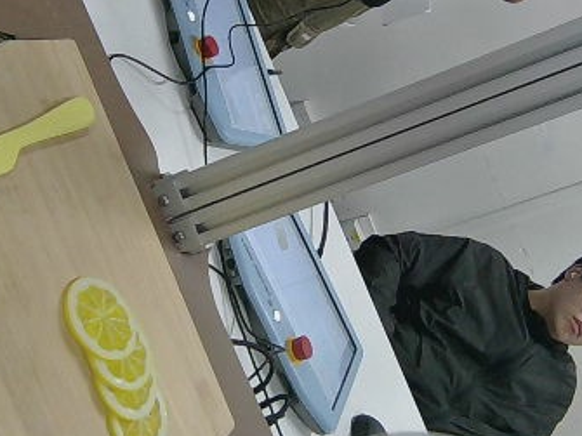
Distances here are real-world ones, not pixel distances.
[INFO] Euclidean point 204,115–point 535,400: 4 feet
